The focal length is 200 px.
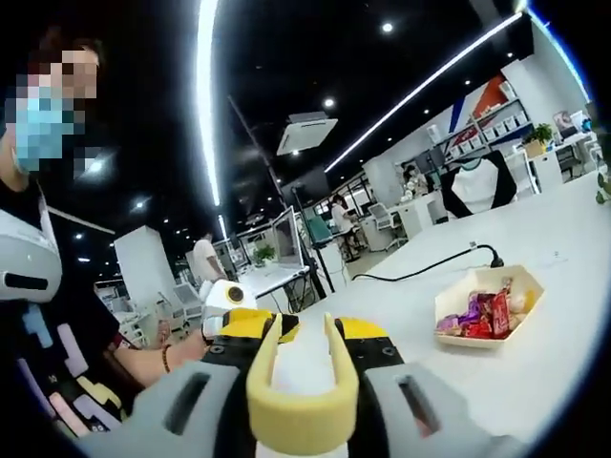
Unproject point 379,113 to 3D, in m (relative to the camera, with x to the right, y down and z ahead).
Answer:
(1.595, -2.412, 3.500)

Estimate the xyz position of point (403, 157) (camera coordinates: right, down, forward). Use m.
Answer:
(2.846, -1.994, 4.972)

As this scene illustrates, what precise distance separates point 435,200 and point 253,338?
164.06 inches

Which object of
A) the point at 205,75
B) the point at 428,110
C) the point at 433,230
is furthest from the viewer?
the point at 428,110

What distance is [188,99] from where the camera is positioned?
172.3 centimetres

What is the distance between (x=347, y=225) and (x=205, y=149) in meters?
3.23

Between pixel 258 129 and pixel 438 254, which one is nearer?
pixel 438 254

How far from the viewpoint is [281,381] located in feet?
0.96

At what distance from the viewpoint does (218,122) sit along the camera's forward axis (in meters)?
2.40

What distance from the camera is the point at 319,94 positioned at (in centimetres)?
263.9

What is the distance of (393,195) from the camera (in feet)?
17.84

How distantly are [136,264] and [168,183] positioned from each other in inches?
77.34

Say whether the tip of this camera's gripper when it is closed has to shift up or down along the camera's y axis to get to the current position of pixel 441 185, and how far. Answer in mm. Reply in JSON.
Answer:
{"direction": "up", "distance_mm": 303}

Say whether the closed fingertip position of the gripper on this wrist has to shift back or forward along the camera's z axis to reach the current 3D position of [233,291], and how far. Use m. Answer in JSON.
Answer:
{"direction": "forward", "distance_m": 0.123}

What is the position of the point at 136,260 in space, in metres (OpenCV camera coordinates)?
(-3.622, 0.703, 3.210)

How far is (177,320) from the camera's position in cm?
310.0

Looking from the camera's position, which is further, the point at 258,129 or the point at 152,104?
the point at 258,129

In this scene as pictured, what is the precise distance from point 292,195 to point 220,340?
6.584 feet

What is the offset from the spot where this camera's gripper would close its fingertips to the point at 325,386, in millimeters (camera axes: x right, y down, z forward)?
(23, 198, 116)

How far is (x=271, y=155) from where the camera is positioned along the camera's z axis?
387.9cm

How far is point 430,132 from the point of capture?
12.689ft

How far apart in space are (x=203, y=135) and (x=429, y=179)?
4438 millimetres

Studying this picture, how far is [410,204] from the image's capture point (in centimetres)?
304.5

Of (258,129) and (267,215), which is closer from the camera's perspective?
(258,129)

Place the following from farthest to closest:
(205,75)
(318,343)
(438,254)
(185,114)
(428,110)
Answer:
(428,110)
(185,114)
(205,75)
(438,254)
(318,343)

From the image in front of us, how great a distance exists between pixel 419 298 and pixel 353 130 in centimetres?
444.6

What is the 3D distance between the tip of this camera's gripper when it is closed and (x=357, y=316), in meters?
0.38
